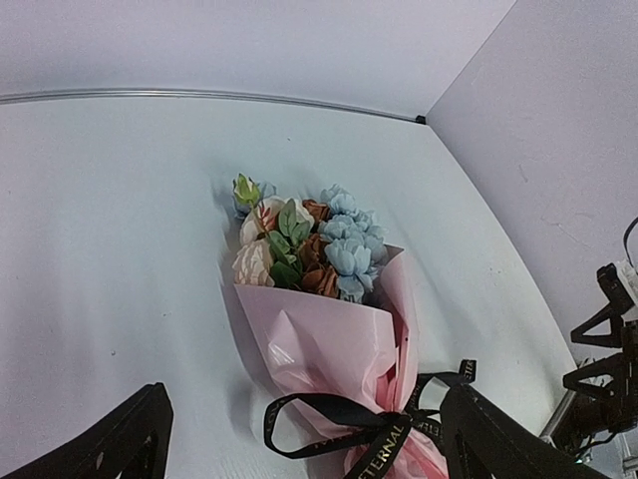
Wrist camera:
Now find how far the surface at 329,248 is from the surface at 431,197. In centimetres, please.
37.4 cm
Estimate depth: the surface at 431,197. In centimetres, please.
61.6 cm
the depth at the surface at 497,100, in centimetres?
68.8 cm
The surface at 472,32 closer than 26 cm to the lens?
no
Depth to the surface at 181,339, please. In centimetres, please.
28.8 cm
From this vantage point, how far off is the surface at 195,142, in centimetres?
44.0 cm
